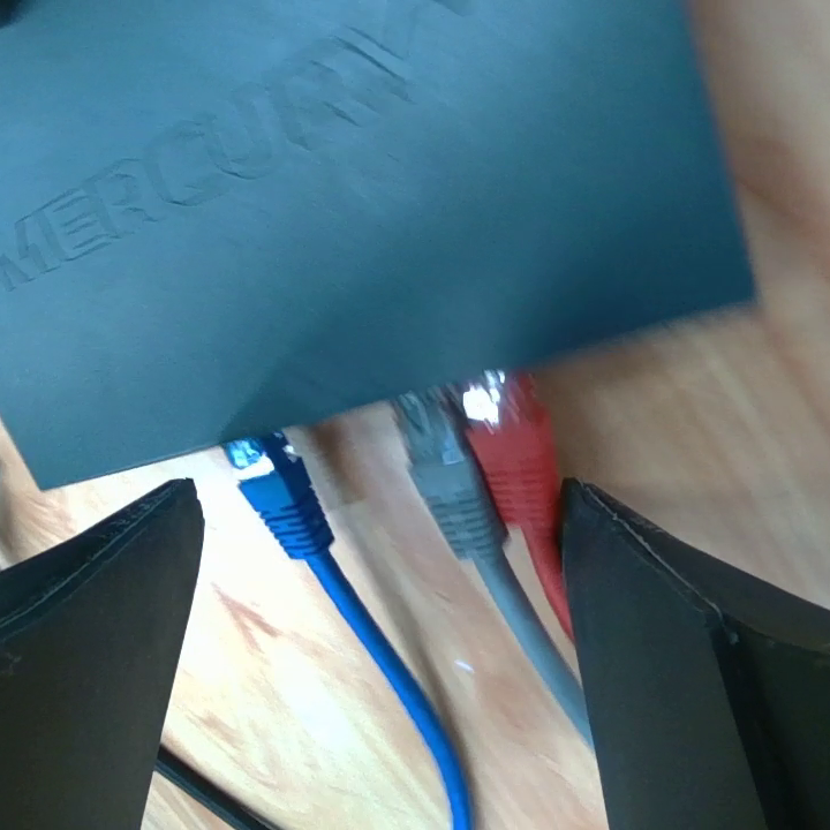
Find: distance between gripper tips and the blue plug seen at (x=285, y=502). Report lengths in centimetres. -> ~2.2 centimetres
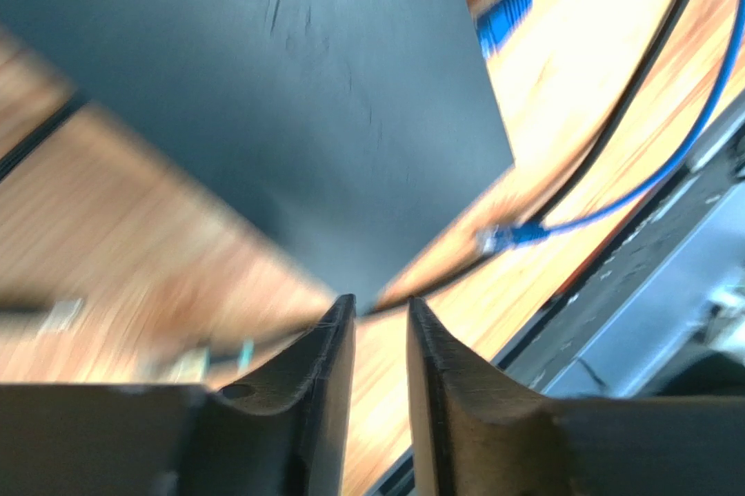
Find: distance between gripper tips and the switch box seen at (x=276, y=125). Report lengths in centimetres. -> ~6.6 centimetres
